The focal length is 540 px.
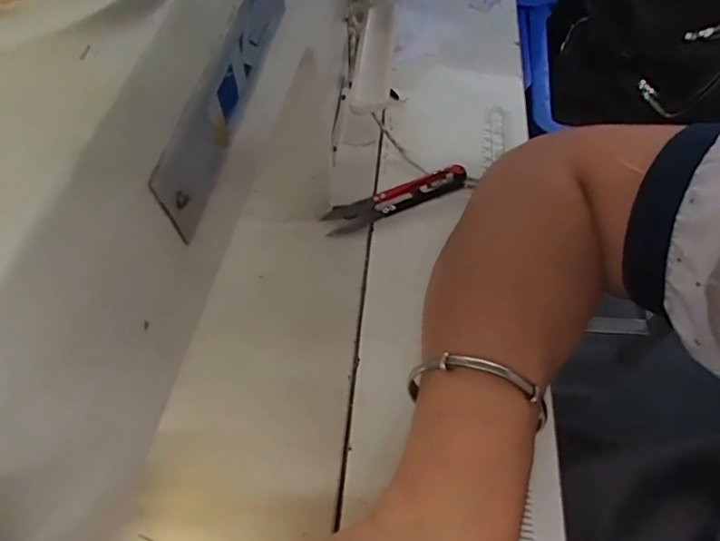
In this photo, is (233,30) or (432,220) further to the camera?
(432,220)

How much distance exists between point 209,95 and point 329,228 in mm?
215

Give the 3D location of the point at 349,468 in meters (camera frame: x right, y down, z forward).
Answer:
(-0.005, 0.103, 0.280)

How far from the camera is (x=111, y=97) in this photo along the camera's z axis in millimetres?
110

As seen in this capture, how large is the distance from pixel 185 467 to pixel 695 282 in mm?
256

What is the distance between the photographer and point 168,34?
0.133 m

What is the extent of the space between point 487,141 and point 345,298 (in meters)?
0.171

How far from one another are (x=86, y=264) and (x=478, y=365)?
6.95 inches

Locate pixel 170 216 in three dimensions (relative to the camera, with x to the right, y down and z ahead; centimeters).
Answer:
(-4.6, -1.3, 12.9)

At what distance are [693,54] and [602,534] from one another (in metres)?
0.558

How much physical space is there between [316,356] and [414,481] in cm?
12.0

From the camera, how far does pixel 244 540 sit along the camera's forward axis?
260 mm

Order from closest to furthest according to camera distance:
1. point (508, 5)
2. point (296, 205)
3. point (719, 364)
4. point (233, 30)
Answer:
point (233, 30), point (719, 364), point (296, 205), point (508, 5)

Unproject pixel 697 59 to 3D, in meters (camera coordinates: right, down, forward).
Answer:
(0.407, -0.254, 0.647)

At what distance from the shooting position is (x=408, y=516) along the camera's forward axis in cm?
20.9

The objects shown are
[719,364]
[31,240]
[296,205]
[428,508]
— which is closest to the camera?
[31,240]

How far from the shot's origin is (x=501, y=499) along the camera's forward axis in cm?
22.0

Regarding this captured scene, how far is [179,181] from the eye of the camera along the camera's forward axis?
0.132 metres

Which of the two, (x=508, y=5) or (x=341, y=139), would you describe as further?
(x=508, y=5)

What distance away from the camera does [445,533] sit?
20.8cm

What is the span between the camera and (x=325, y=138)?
0.342m

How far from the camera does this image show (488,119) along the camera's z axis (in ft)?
1.385
